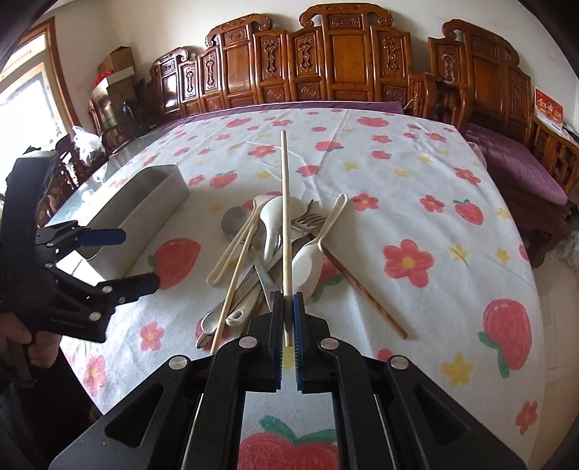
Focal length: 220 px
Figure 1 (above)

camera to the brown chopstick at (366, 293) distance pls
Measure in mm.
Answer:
180
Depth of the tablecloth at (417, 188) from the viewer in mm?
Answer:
275
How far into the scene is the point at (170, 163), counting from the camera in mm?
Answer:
479
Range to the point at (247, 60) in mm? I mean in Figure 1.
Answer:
1095
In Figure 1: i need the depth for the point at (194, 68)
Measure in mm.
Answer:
1229
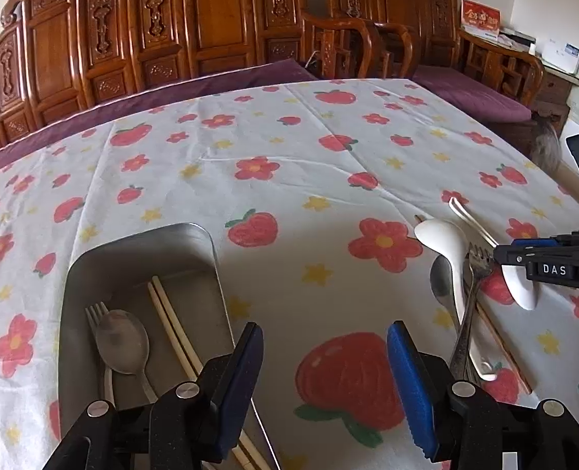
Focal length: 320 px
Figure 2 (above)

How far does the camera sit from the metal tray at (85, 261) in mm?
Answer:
214
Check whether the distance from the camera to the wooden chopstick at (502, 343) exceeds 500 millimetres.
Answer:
no
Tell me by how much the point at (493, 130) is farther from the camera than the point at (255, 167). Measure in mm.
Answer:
518
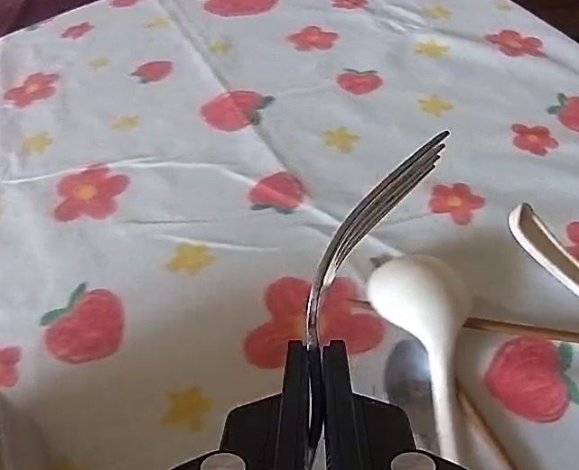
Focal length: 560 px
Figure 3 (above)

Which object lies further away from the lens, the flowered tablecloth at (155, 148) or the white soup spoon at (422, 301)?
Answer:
flowered tablecloth
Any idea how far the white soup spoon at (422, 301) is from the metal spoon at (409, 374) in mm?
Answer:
37
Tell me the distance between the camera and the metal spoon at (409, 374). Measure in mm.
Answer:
263
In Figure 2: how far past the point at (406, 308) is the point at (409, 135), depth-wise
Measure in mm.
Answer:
213
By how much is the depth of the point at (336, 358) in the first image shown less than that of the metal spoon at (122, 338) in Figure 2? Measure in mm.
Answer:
128
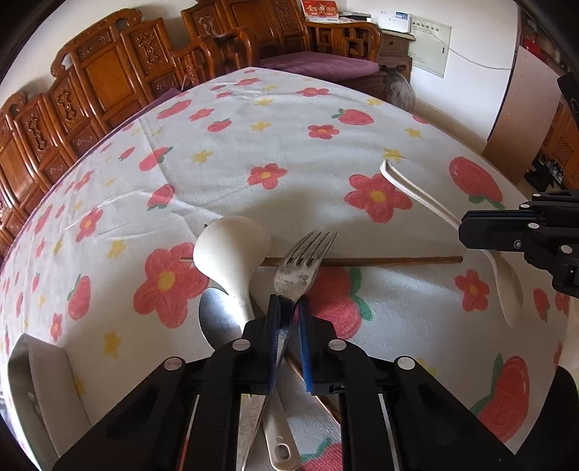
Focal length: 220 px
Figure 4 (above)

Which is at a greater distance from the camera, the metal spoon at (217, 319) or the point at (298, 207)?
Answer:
point at (298, 207)
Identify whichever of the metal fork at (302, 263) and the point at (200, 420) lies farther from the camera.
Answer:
metal fork at (302, 263)
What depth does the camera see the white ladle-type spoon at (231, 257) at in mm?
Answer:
128
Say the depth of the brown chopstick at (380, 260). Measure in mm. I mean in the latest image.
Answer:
141
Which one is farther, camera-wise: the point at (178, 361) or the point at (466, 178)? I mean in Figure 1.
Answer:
point at (466, 178)
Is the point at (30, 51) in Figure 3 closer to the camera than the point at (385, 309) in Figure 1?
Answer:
no
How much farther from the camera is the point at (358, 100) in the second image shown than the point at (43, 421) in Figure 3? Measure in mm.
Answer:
292
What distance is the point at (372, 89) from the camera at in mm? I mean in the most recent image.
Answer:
804
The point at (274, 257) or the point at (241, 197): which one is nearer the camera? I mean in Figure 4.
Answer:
point at (274, 257)
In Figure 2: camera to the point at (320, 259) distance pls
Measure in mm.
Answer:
276
